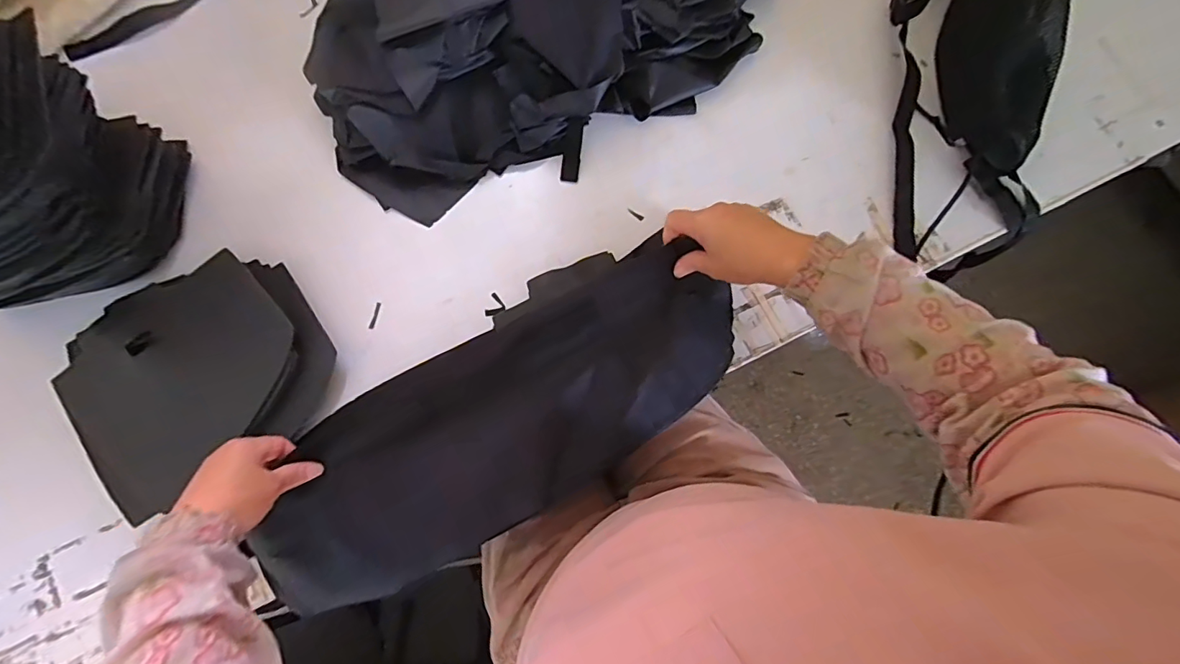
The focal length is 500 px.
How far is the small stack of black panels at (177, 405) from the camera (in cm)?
52.0
